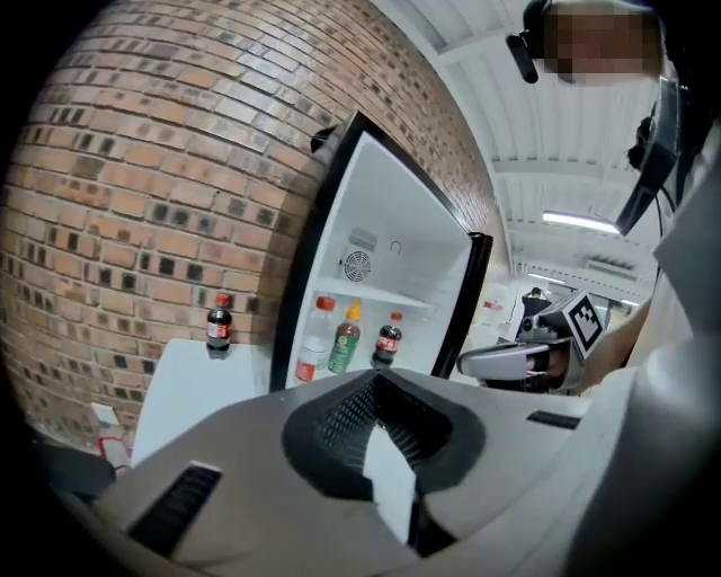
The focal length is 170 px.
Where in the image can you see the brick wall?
(148, 169)

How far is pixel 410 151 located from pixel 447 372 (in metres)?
0.885

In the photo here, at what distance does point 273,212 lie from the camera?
0.398 meters

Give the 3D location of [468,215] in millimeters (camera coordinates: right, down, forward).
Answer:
(793, -554, 1242)

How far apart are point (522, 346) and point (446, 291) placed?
28.0cm

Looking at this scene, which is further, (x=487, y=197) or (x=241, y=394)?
(x=487, y=197)

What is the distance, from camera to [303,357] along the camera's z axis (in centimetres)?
26.0

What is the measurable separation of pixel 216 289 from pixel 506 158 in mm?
2718

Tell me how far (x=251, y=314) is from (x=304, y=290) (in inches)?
14.95

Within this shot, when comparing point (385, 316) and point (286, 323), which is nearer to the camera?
point (286, 323)

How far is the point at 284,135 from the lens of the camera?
346 millimetres

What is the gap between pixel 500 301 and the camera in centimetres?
142.1

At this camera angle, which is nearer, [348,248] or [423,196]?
[423,196]

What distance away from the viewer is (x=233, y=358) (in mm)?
332

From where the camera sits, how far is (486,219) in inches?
64.60

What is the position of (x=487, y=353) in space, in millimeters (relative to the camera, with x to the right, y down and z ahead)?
(131, 81, 163)

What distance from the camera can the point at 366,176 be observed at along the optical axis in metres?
0.246

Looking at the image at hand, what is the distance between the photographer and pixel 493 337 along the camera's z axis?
1.381m
